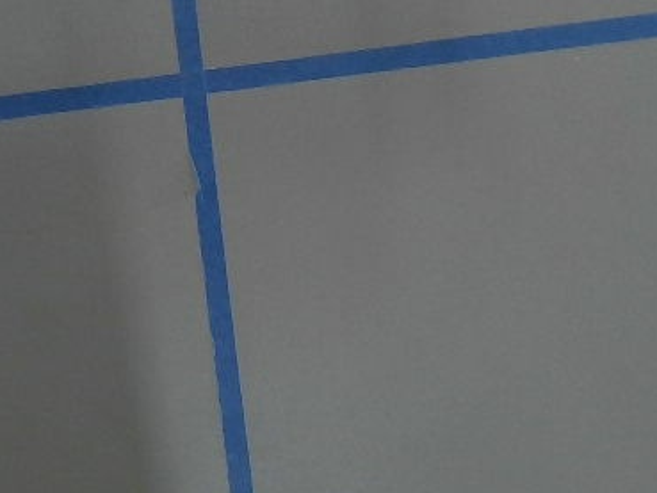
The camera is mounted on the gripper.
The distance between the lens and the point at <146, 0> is 33 cm.
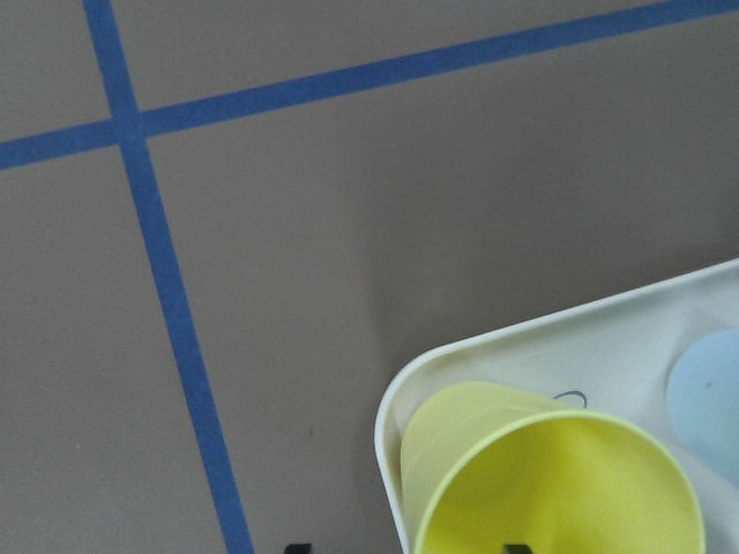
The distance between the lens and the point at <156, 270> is 20 cm.
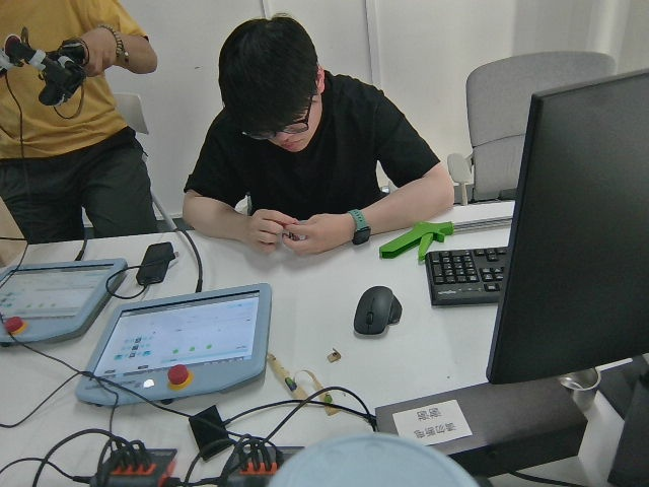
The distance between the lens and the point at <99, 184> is 135 cm.
